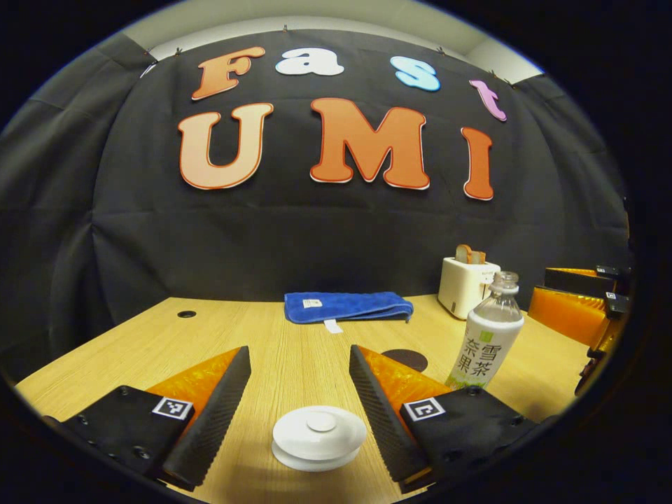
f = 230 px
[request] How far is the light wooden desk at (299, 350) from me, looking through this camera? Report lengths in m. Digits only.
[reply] 0.407
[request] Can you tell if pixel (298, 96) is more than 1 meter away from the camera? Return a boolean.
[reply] false
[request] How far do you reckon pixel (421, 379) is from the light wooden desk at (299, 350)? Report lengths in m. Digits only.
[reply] 0.362
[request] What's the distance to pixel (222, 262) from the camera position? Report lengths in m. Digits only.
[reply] 0.625
